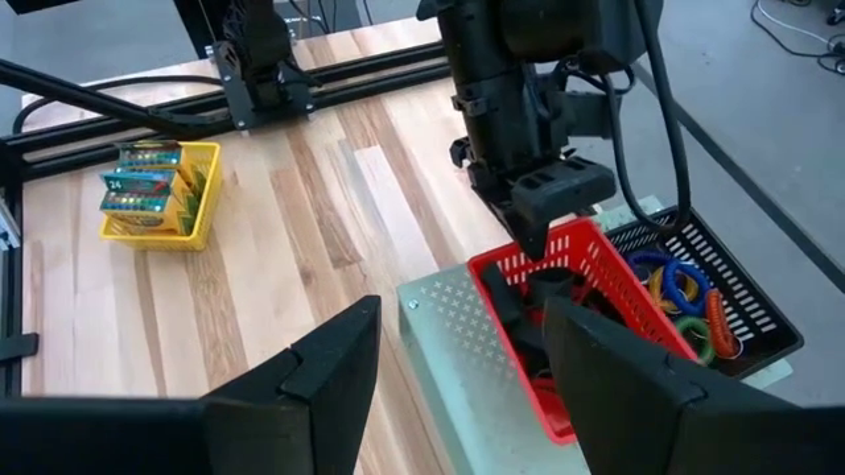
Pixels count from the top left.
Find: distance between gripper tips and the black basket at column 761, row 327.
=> Approximately 405 millimetres.
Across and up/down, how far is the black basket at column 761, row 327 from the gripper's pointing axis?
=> 293 millimetres to the right; 152 millimetres down.
